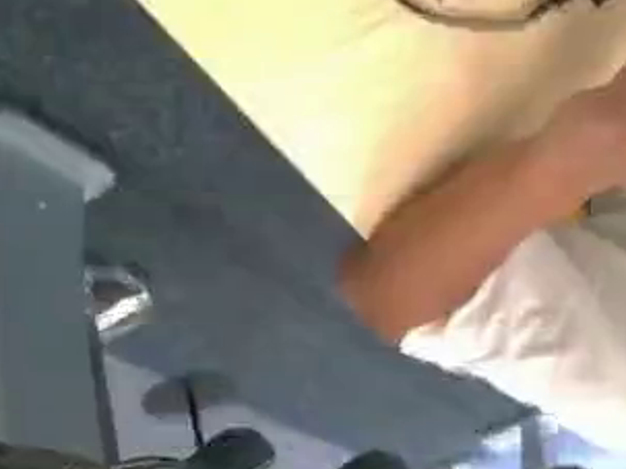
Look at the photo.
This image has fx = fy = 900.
Does point (203, 298) fall at a range of less than 3 meters from the camera? Answer yes or no.
Yes.
So how far away from us is point (7, 71) in this picture? Use m. Leave out the unit.
1.44
What's the distance to point (189, 207) from the camera position? Use m. Leave out the unit.
1.86
Is the camera more than 0.5 meters away from point (531, 100)? Answer yes or no.
Yes.
the depth at point (585, 257)? Use m. Leave out the unit.
0.72
